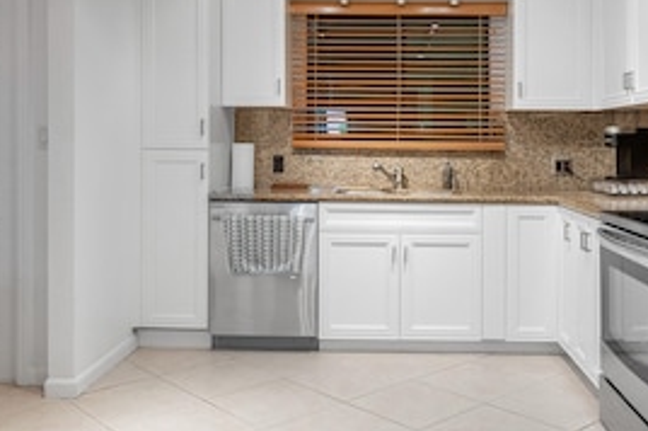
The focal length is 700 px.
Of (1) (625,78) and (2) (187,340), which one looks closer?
(1) (625,78)

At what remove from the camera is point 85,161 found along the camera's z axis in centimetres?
367

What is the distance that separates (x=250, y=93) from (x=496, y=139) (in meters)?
1.63

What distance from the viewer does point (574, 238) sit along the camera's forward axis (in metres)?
3.57

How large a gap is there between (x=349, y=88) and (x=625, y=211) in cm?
217

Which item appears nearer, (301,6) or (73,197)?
(73,197)

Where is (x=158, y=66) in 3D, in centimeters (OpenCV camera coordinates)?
(-95, -89, 416)

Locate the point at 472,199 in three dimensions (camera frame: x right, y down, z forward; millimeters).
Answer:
(874, -101, 3965)

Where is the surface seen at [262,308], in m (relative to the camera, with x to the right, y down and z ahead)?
(-0.33, 0.52, 4.23)

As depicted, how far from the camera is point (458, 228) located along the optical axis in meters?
4.01

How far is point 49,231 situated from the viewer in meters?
3.62

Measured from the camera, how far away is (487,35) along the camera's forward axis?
4394 millimetres

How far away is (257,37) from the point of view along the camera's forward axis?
14.1ft

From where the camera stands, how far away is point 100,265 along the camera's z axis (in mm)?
3932

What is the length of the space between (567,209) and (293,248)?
1.56 meters

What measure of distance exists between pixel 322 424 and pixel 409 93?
2257mm

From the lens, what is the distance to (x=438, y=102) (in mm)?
4525

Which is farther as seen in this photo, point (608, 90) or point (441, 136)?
point (441, 136)

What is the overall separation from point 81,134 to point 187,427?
150 centimetres

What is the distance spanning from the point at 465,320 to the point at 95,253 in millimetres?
2062

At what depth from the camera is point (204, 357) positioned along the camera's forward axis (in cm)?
421
